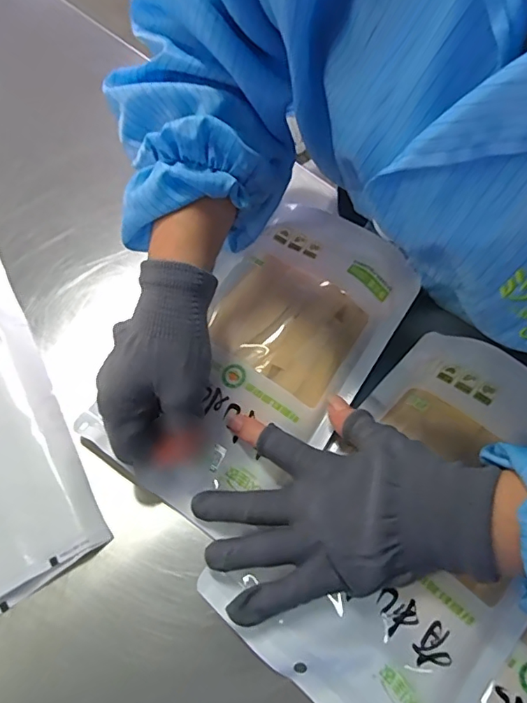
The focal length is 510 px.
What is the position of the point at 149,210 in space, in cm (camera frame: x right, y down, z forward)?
(-6.9, -8.5, 30.9)

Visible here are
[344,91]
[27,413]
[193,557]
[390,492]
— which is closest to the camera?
[344,91]

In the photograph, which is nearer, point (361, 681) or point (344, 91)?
point (344, 91)

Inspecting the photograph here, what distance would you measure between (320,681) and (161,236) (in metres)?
0.284

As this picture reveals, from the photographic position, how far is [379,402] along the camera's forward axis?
0.382 meters

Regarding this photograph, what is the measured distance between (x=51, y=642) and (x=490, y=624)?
533mm

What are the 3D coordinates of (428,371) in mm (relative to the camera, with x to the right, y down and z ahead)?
(121, 15, 374)

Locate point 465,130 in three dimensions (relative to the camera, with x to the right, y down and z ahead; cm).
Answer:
(7.6, -8.3, 19.1)

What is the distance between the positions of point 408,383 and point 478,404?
0.164ft

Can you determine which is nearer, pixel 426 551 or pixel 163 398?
pixel 426 551

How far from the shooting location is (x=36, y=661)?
591mm

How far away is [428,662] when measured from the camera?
0.282 m

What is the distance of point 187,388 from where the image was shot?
0.300 m

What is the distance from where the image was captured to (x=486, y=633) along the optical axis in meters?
0.289

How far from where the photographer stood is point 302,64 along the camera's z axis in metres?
0.261

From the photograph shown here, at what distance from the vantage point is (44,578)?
32.8 cm

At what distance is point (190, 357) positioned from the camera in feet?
0.982

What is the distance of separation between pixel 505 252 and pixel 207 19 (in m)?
0.210

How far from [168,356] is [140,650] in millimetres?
491

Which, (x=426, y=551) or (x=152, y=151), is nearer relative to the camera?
(x=426, y=551)

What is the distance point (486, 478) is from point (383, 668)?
0.129 m

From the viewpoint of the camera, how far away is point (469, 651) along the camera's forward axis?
28.4 cm

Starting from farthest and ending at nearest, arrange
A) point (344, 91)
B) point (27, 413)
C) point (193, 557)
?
point (193, 557), point (27, 413), point (344, 91)
